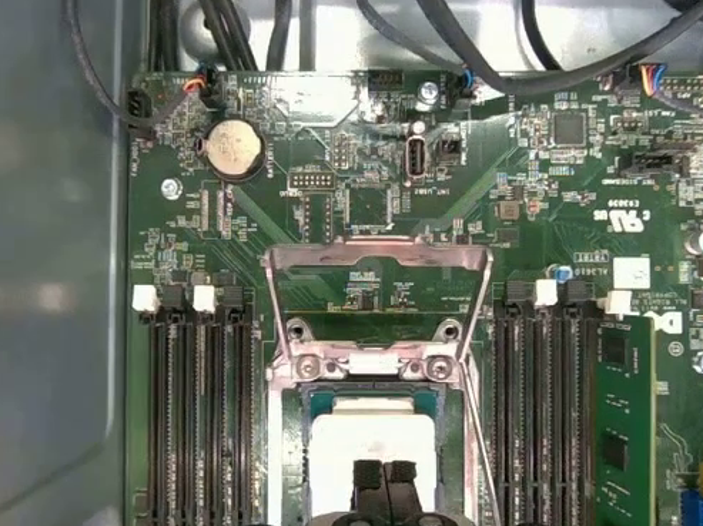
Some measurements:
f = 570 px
1. Work out how far the surface at x=619, y=404 is from the camera's viewpoint. Answer in cm.
18.3
2. Relative to the camera, is the surface at x=101, y=295 nearer than the surface at x=171, y=29? Answer yes or no.
Yes.
3. Would you say the surface at x=260, y=261 or the surface at x=3, y=479 is farther from the camera?
surface at x=260, y=261
4. Checking: how far is the surface at x=203, y=126 from my camera right now? Answer in cm.
20.9
5. If I'm looking through this camera, how far away is the surface at x=394, y=377? Answer in cm.
20.0
6. how far away is the surface at x=203, y=126 from the surface at x=394, y=377
Answer in cm.
11.5
